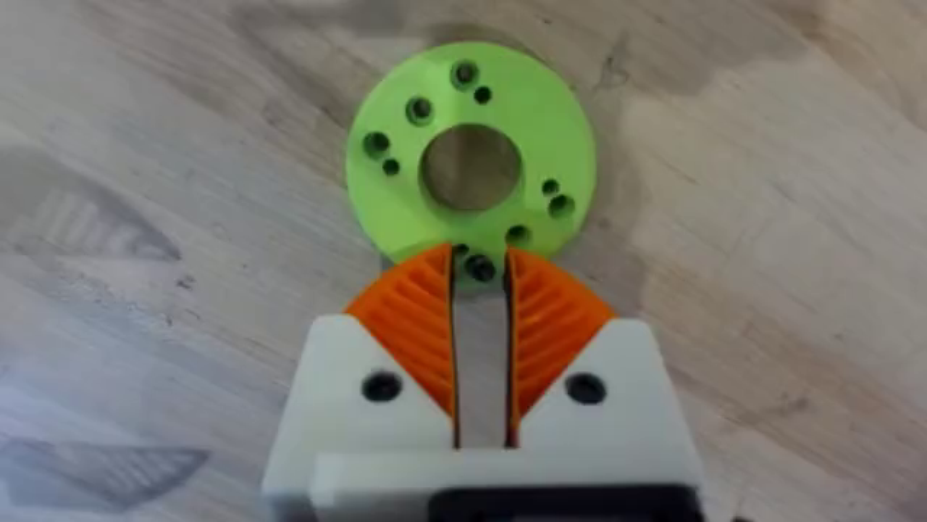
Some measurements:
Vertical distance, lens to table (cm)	20.6
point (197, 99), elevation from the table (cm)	0.0
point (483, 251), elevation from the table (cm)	4.3
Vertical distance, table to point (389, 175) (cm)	4.5
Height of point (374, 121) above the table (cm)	4.6
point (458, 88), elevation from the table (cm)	4.5
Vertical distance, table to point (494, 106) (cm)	4.6
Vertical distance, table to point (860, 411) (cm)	0.0
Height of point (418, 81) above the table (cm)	4.6
